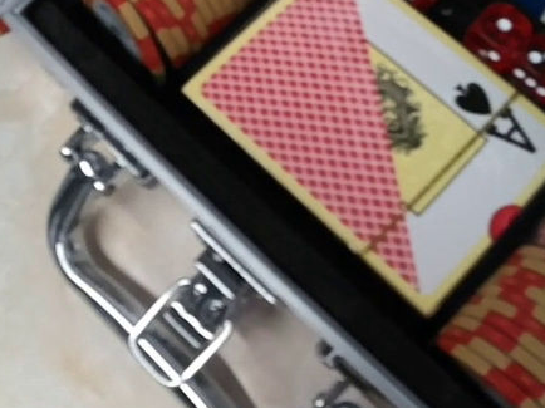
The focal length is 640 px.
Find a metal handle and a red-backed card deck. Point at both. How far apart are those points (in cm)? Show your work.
Metal handle: pixel (206, 386), depth ~ 16.7 cm
Red-backed card deck: pixel (384, 127), depth ~ 16.8 cm
Offset across the image ~ 8.4 cm
Depth offset = 16.8 - 16.7 = 0.1 cm
Straight-line distance = sqrt(offset across the image**2 + depth offset**2) = sqrt(8.4**2 + 0.1**2) = 8.4 cm
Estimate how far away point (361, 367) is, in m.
0.144
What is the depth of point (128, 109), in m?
0.167
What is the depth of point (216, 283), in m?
0.155
